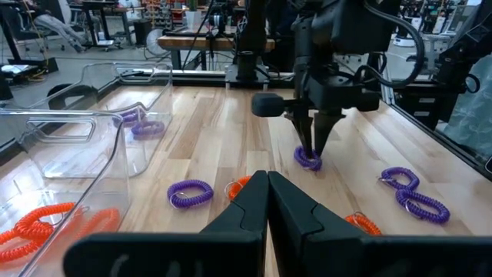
Which way the purple coil at column 310, row 164 moves to reach the purple spring keychain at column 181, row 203, left or right in the image: left.
In this photo, the way the orange coil at column 363, row 220 must go, left or right, to reach the purple spring keychain is left.
The way the orange coil at column 363, row 220 must go, vertically in the frame, to land at the purple coil at column 310, row 164 is up.
